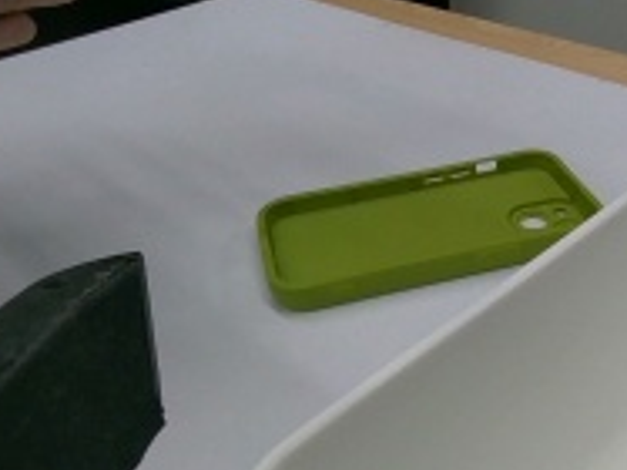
Pixel (367, 65) and pixel (538, 15) differ in depth, and the closer of them is pixel (367, 65).
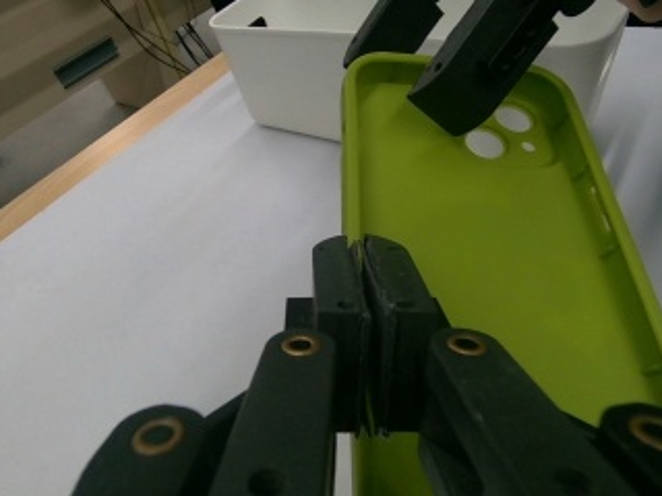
Pixel (301, 50) and pixel (207, 153) differ in depth, and the closer of them is pixel (301, 50).
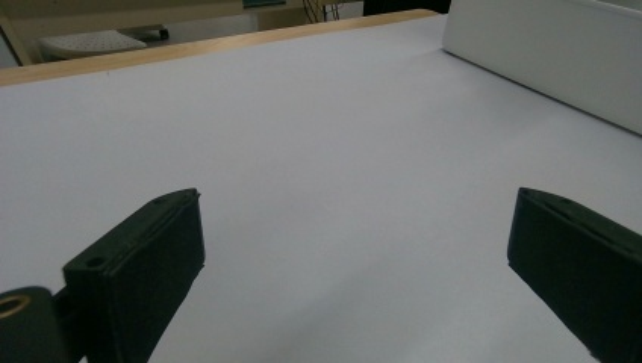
Pixel (405, 263) and pixel (559, 58) differ in depth, and the closer of them is pixel (405, 263).
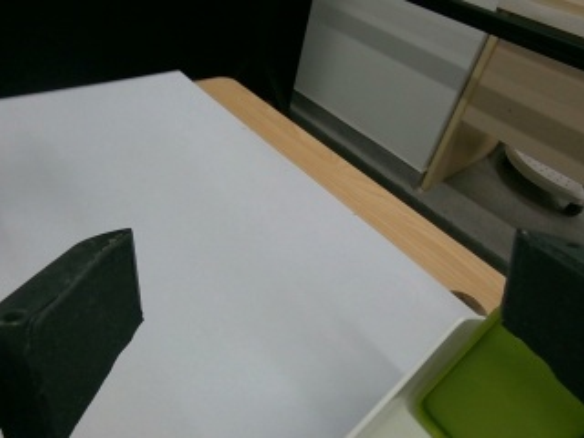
Pixel (559, 73) and pixel (223, 126) differ in depth, and the closer of them is pixel (223, 126).
